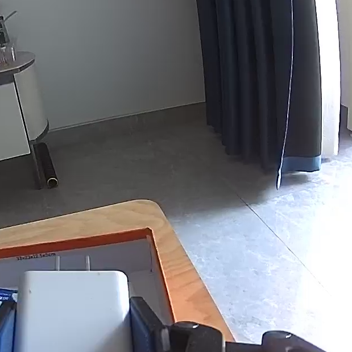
For this photo, is the white wall charger near (x=74, y=338) or the spot at (x=315, y=110) closer to the camera?
=> white wall charger near (x=74, y=338)
Depth reading at the spot at (x=27, y=316), in inches? Digits only.
=> 4.3
distance camera the spot at (x=78, y=285)
In inches, please. Digits only.
=> 4.7
i need the depth for the spot at (x=333, y=308)
In inches, please. Digits only.
=> 33.4
Tell me the distance from the viewpoint to the spot at (x=244, y=95). In inches, please. Digits only.
=> 52.9
What's the depth to the spot at (x=207, y=32), in inches? Digits only.
=> 58.4
If I'm looking through this camera, how far away is the spot at (x=172, y=267), in inches? Digits only.
=> 16.3
What's the as-the-crow-flies distance from the white wall charger near (x=74, y=338) to the spot at (x=78, y=285), in inches? Digits only.
=> 0.7
